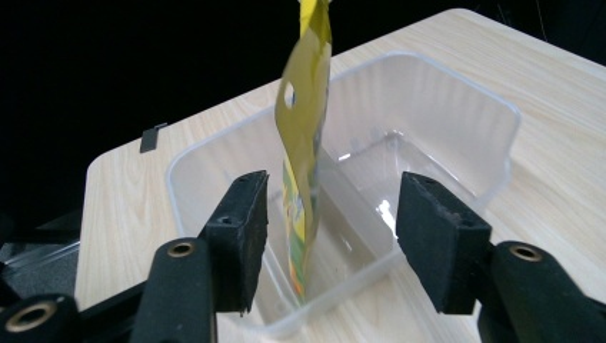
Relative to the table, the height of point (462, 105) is 7 cm.
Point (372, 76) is 8 cm above the table.
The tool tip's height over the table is 16 cm.
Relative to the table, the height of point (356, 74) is 9 cm.
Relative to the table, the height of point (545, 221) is 0 cm.
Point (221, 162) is 7 cm above the table.
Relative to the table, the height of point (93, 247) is 0 cm.
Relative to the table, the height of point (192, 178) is 7 cm.
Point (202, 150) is 9 cm above the table.
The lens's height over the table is 25 cm.
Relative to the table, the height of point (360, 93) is 7 cm.
